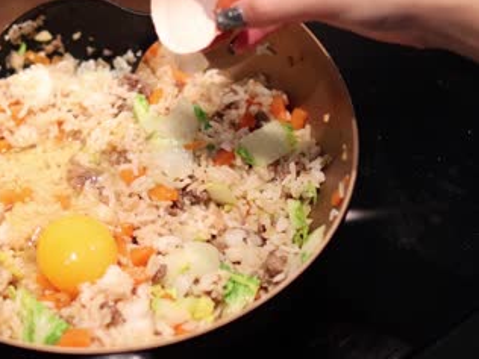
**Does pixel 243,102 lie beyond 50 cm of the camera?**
yes

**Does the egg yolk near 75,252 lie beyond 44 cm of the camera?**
yes

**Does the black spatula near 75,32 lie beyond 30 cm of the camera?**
yes

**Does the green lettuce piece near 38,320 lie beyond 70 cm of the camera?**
no

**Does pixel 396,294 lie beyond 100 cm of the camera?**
no

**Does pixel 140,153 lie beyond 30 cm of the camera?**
yes

